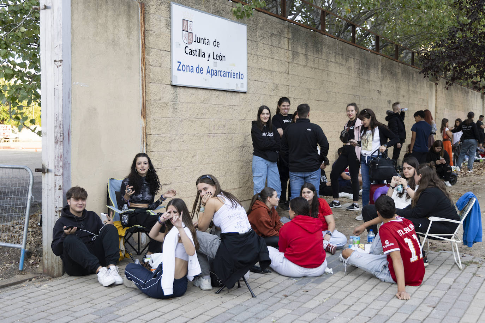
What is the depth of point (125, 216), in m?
5.543
